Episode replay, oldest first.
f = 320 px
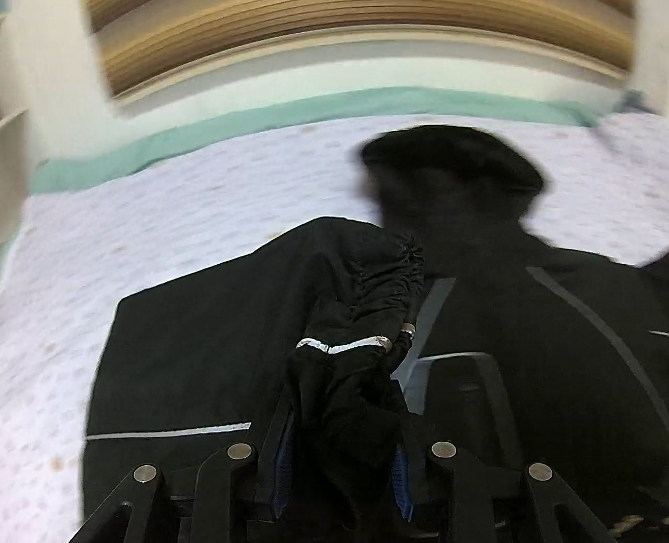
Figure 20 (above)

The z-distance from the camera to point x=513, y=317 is 0.284 m.
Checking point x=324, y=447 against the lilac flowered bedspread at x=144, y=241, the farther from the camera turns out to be the lilac flowered bedspread at x=144, y=241.
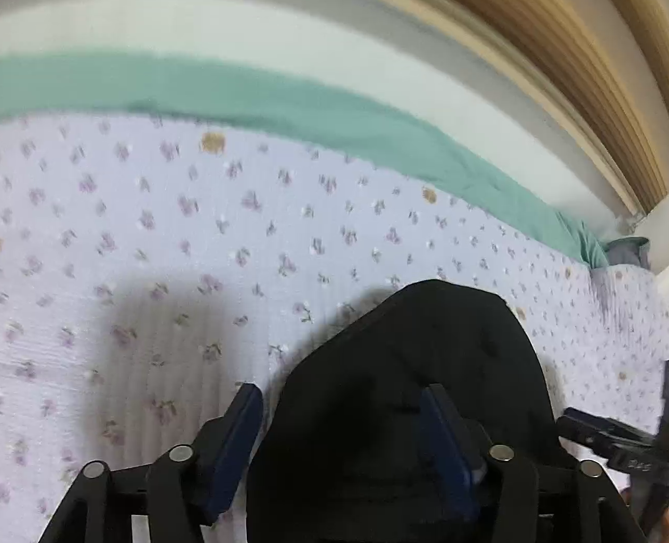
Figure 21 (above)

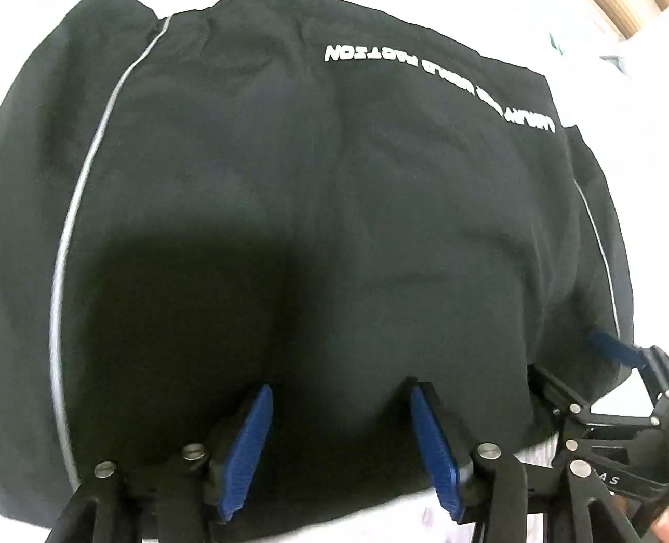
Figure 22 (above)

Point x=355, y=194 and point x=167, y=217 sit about 0.083 m from each other.
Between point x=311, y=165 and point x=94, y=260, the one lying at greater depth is point x=311, y=165.
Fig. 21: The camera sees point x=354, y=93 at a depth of 0.300 m.
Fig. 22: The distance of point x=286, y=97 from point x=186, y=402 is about 0.151 m.
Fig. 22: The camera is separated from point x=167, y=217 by 0.121 m.
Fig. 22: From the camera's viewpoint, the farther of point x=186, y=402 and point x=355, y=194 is point x=355, y=194.
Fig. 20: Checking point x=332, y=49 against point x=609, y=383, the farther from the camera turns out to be point x=332, y=49.
